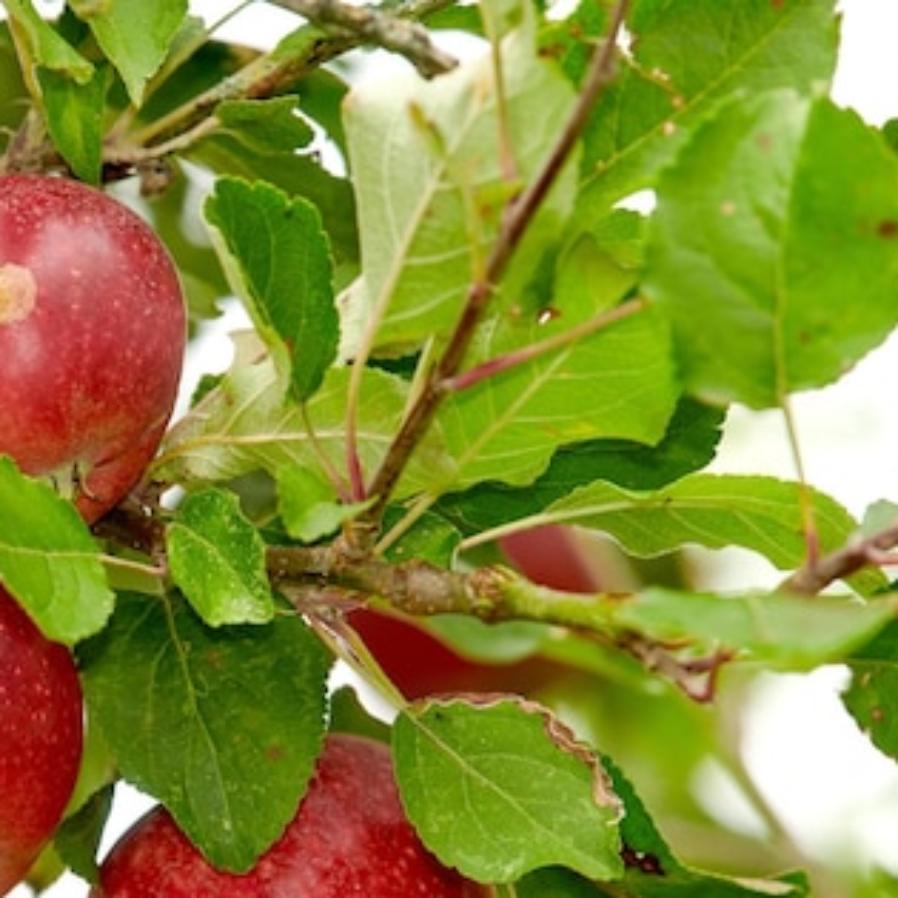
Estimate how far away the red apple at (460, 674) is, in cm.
156.4
